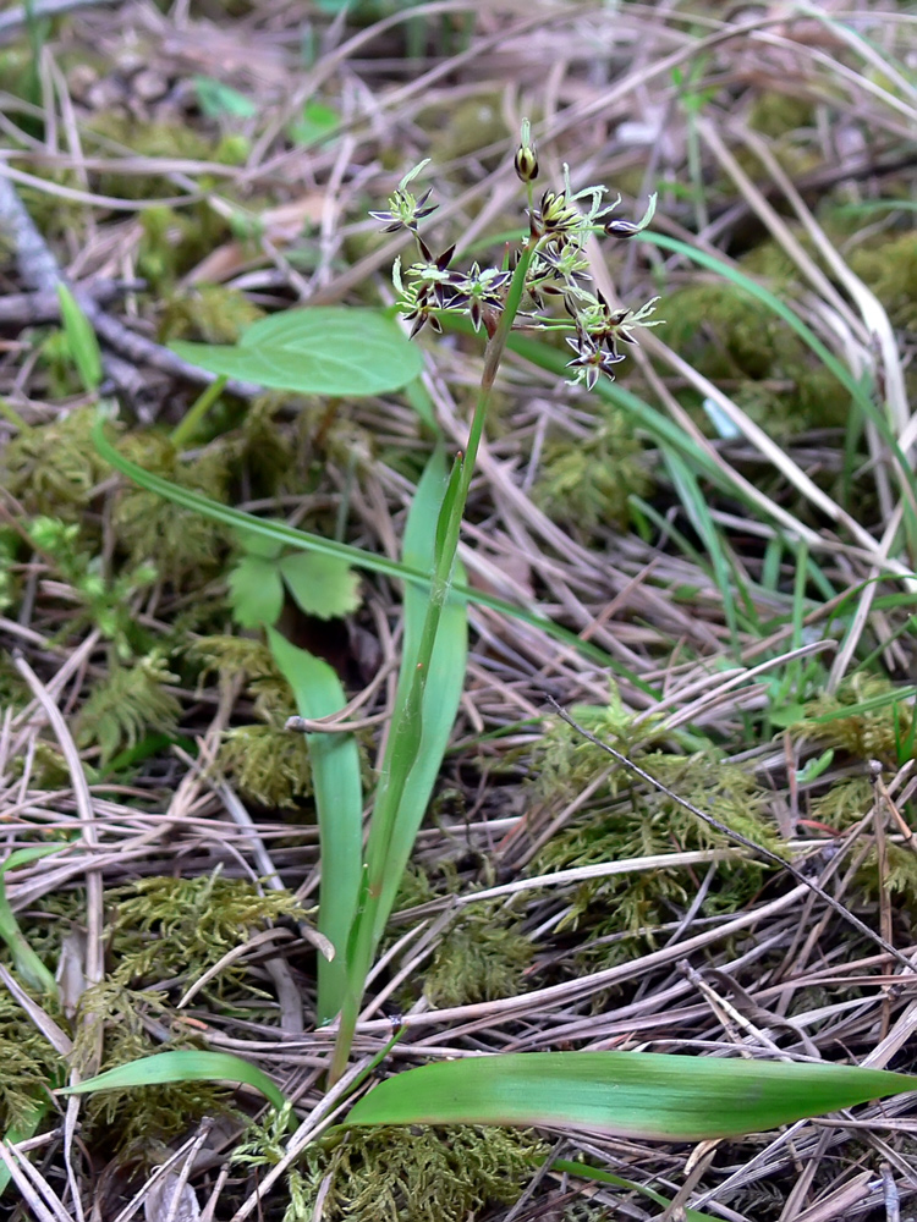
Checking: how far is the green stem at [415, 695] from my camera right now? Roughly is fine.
0.20 m

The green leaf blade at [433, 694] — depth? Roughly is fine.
0.24 m

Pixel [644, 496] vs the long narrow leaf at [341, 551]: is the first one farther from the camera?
yep

